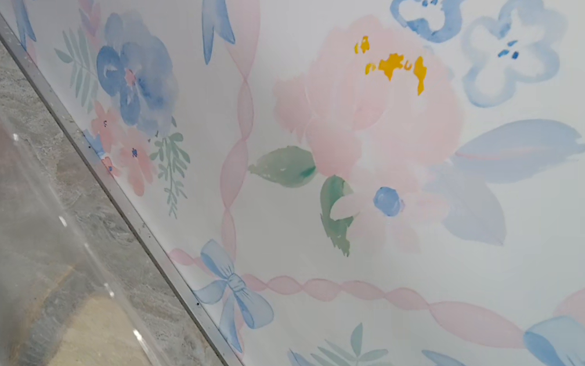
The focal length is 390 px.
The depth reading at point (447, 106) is 15.0in.
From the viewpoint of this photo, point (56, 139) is 22.6in away.
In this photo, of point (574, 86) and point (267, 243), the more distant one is point (267, 243).
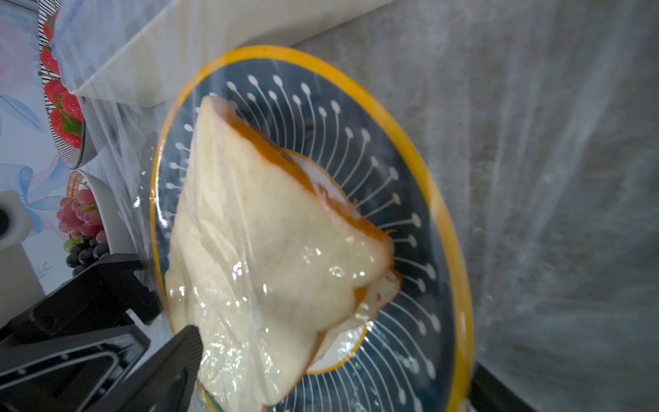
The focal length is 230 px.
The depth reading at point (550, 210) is 3.1in.
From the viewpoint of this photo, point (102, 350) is 4.7in away.
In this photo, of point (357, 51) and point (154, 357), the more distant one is point (357, 51).
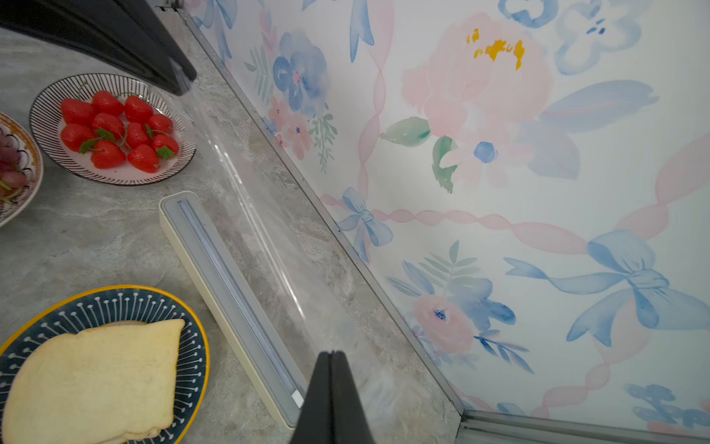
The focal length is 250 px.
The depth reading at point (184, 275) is 15.1in.
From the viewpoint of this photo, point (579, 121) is 12.8in away.
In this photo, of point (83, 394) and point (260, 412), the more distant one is point (260, 412).
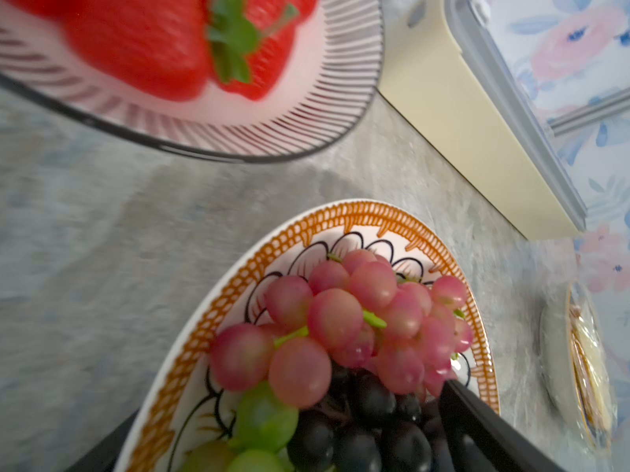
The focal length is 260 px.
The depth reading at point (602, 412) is 12.6in.
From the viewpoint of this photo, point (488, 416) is 2.9in away.
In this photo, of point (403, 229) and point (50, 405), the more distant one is point (403, 229).
